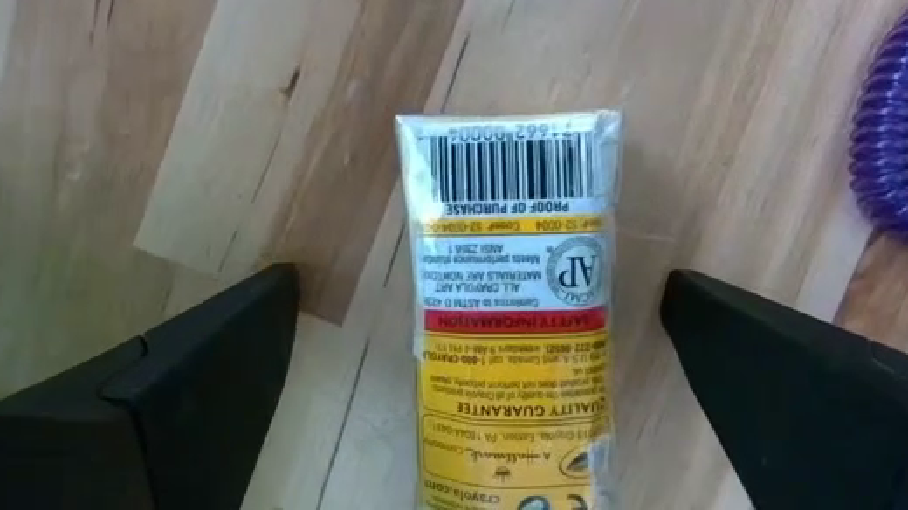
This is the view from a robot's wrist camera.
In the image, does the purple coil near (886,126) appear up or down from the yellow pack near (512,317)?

Up

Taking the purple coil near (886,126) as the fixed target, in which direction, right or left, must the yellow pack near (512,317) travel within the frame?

Right

